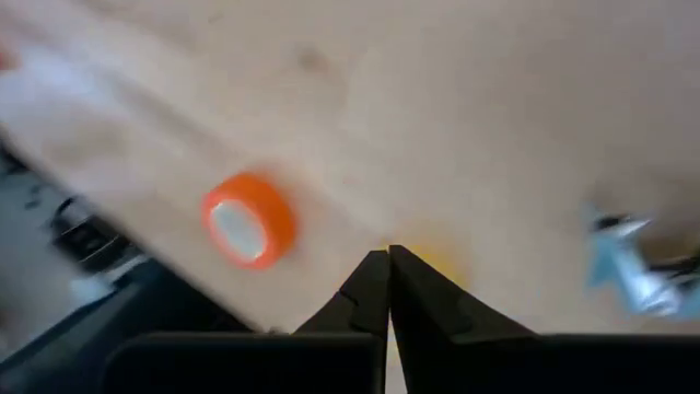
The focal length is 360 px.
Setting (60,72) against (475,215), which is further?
(60,72)

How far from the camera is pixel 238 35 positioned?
0.606ft

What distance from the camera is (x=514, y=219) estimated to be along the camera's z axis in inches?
6.27

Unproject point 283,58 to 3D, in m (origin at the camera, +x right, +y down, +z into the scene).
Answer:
(-0.035, -0.071, 0.178)

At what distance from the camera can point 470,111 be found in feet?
0.478

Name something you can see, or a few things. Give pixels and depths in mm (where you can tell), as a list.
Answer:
- orange roll (251, 219): 217 mm
- yellow roll (439, 263)

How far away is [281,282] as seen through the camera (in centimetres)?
28.3

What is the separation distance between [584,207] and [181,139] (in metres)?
0.250

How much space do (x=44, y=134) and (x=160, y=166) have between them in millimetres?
189

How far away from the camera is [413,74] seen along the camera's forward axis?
0.150m

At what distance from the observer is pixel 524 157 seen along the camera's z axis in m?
0.144

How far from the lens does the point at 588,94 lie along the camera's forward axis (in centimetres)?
12.3

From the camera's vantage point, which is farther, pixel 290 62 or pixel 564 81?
pixel 290 62

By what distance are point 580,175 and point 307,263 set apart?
0.176 metres

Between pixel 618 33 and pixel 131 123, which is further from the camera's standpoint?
pixel 131 123

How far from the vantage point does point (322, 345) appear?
0.035m

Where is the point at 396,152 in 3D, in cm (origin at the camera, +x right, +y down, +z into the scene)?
(2.2, -2.2, 17.3)

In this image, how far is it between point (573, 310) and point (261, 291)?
232 mm
